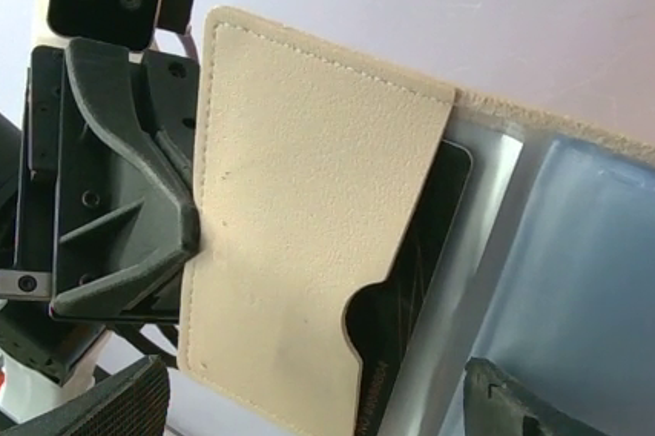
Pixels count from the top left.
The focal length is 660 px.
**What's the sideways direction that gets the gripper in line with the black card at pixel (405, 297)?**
right

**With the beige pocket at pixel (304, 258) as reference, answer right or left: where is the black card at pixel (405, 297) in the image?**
right

